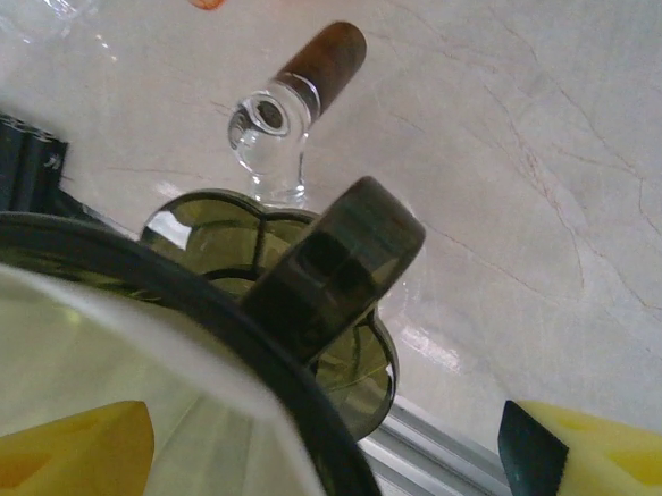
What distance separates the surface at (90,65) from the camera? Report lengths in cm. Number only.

24.7

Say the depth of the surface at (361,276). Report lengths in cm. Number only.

6.0

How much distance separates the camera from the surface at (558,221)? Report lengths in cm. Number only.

21.8

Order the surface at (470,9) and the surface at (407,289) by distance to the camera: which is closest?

surface at (470,9)

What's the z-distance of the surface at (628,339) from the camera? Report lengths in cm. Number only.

22.4

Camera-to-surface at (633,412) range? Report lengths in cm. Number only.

23.2

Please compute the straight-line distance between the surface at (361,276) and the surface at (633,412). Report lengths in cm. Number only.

24.4

